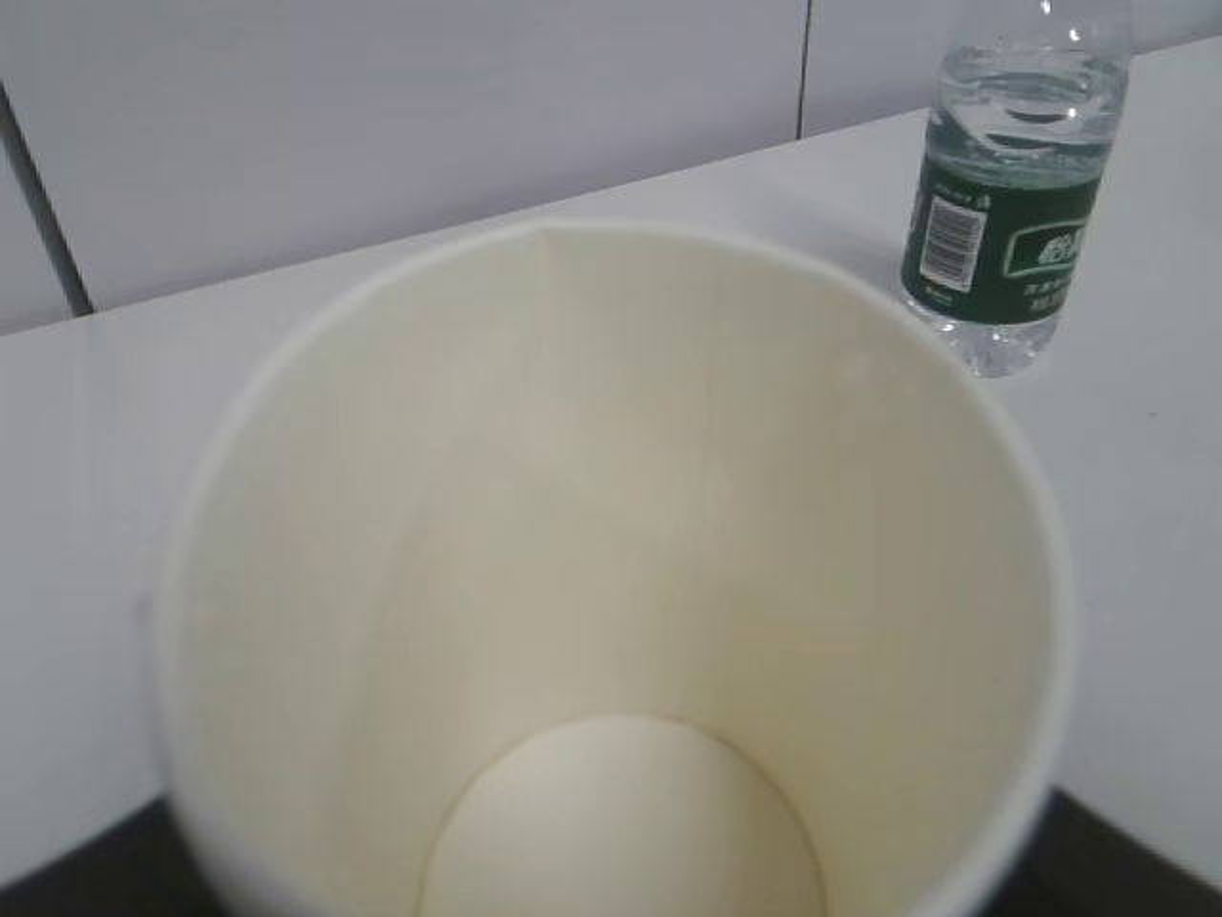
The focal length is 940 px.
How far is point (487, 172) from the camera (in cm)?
47.1
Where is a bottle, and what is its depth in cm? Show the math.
Location: (1024, 115)
Opposite edges: (925, 156), (1094, 198)
Span in the image = sqrt((1094 - 925)**2 + (198 - 156)**2) = 174 px
Real span ~ 5.5 cm
Distance from the camera = focal length * real span / span in the image = 940 * 5.5 / 174 = 29.7 cm
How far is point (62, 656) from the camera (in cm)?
25.9
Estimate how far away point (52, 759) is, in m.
0.233
